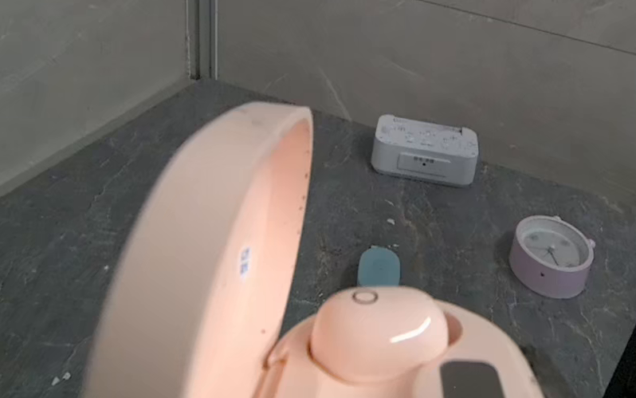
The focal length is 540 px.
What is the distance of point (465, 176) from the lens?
684 millimetres

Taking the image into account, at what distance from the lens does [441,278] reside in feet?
1.854

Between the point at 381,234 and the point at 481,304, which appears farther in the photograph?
the point at 381,234

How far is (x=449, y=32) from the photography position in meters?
0.738

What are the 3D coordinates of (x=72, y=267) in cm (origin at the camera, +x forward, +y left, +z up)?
(55.7, 22.0, -5.1)

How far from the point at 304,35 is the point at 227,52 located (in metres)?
0.149

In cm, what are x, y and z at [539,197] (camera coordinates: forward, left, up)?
(68.7, -29.6, 0.2)

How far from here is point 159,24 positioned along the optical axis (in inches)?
32.21

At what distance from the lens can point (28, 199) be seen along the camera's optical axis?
628 mm

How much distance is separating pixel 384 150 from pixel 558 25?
290mm

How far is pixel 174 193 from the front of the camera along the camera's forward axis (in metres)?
0.069

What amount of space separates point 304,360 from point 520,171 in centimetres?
78.1

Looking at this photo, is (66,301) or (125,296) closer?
(125,296)

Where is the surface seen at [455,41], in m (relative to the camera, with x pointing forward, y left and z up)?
(0.741, -0.203, 0.216)

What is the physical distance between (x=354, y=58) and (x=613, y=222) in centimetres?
43.6

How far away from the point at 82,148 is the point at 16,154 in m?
0.065

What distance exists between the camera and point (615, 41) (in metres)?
0.645

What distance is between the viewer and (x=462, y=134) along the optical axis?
0.709m

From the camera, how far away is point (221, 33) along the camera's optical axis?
90.3cm

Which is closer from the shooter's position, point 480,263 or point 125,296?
point 125,296

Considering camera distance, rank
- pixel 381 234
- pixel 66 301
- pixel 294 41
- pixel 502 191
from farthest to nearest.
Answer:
pixel 294 41 > pixel 502 191 > pixel 381 234 > pixel 66 301

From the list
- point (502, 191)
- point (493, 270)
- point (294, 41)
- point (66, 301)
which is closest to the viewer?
point (66, 301)

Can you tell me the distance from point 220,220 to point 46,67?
690 mm
